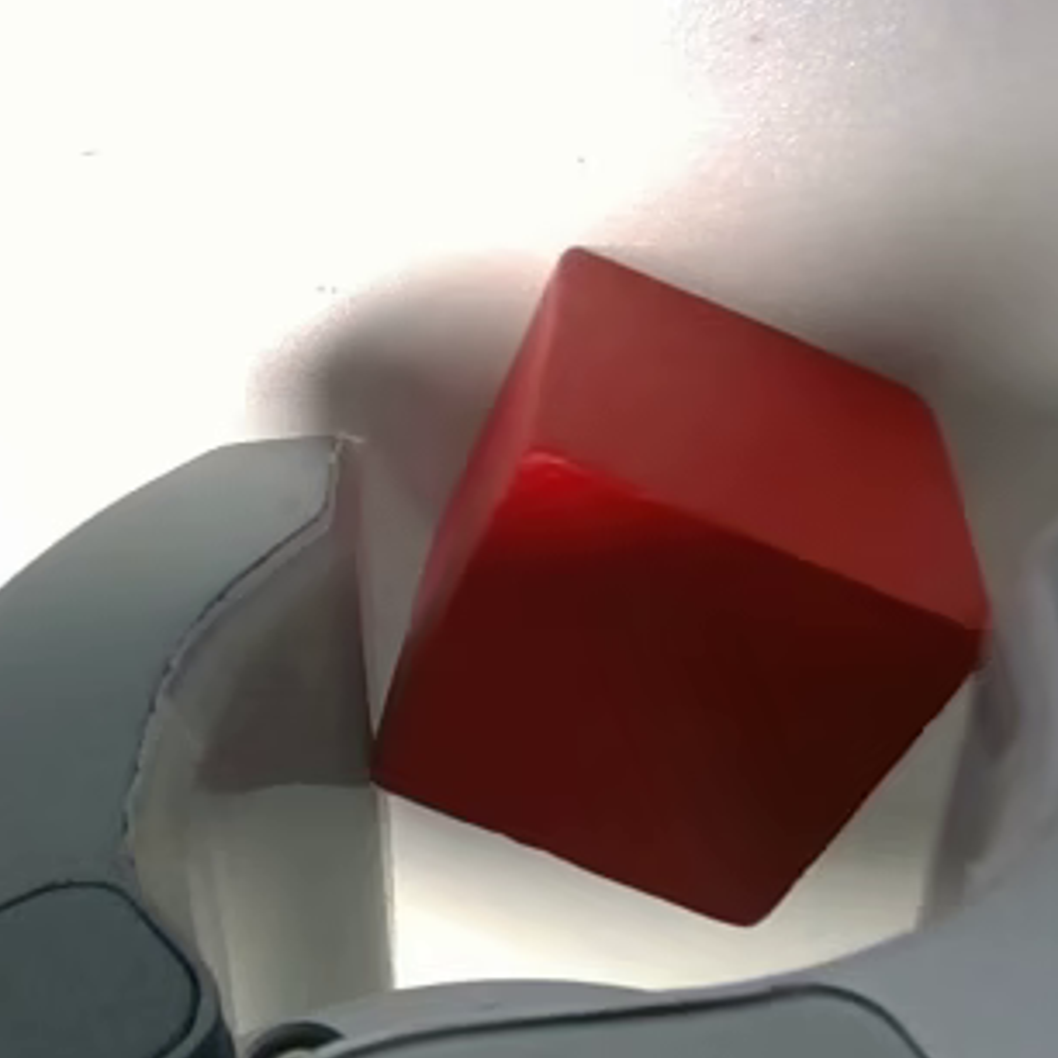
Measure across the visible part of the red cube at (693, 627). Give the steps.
Physical span ≈ 5.4 cm
Edges: (594, 869), (808, 348)
Apparent span = √((808 − 594)² + (869 − 348)²) = 563 px
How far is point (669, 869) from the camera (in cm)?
12.2
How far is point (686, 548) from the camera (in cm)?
10.3
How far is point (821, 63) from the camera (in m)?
0.118
